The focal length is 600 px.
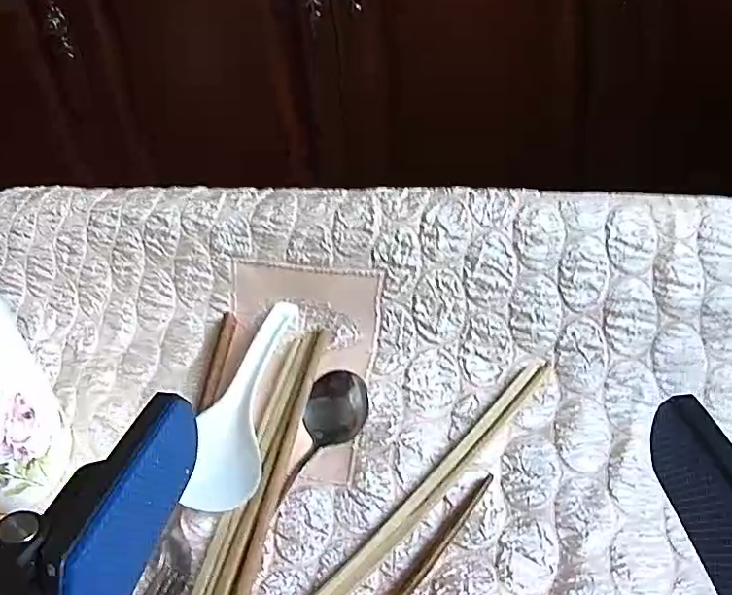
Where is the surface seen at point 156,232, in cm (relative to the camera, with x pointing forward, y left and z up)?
(40.2, 14.7, 4.3)

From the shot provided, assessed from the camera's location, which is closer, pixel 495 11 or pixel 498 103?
pixel 495 11

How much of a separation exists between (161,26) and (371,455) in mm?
705

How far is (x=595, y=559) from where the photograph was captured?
251 millimetres

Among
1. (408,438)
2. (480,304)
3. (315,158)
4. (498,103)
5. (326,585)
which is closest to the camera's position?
(326,585)

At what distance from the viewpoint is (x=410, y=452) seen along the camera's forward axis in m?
0.31

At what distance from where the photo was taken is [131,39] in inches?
30.32

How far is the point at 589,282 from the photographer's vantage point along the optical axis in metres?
0.33

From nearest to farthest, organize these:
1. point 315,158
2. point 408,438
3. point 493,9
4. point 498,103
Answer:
point 408,438, point 493,9, point 498,103, point 315,158

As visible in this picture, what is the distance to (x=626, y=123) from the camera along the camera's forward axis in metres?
0.79

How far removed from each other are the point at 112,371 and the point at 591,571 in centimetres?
31.3

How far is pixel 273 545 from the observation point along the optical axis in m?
0.29

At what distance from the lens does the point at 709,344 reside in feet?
0.99

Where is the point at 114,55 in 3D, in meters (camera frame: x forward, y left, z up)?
(0.791, 0.386, 0.351)

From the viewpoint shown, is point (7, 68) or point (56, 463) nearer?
point (56, 463)

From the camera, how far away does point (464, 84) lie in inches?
30.88

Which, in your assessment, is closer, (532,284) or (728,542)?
(728,542)

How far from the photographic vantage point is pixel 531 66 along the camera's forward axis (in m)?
0.75

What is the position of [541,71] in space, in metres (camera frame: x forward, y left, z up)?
(0.753, -0.239, 0.308)

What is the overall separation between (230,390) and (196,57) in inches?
24.12

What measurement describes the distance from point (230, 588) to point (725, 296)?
314 millimetres

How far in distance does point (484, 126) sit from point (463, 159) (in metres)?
0.07

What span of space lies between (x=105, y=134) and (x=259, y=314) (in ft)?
2.25
